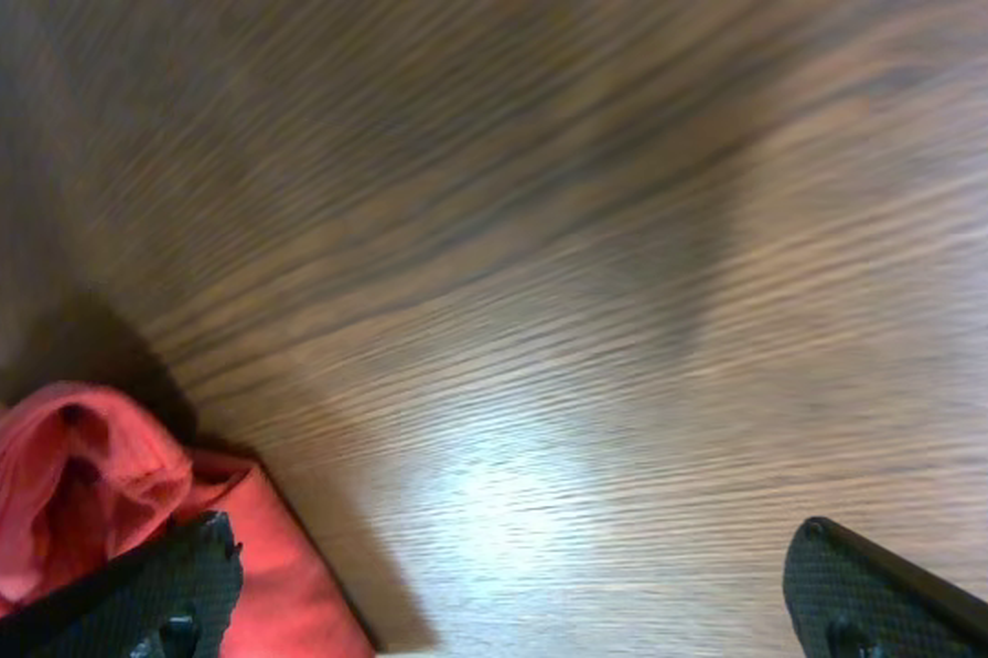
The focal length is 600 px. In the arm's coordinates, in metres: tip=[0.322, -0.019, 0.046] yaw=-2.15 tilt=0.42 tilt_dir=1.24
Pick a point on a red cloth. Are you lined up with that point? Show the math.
Red cloth: at (61, 456)
Where the gripper would land: (611, 361)
Error right in the picture ≈ -0.173 m
Error up in the picture ≈ -0.059 m
Picture right, in the arm's axes = (cos(yaw), sin(yaw)) = (cos(-2.15), sin(-2.15)) = (-0.547, -0.837)
Picture up, in the arm's axes = (-sin(yaw), cos(yaw)) = (0.837, -0.547)
Move = error right * picture right + error up * picture up = -0.173 * (-0.547, -0.837) + (-0.059) * (0.837, -0.547) = (0.045, 0.177) m
Goal = tip + move = (0.322, -0.019) + (0.045, 0.177) = (0.367, 0.158) m
Length of the move = sqrt(0.045^2 + 0.177^2) = 0.183 m
Lined up (within 0.02 m)? 0.183 >= 0.02, so no
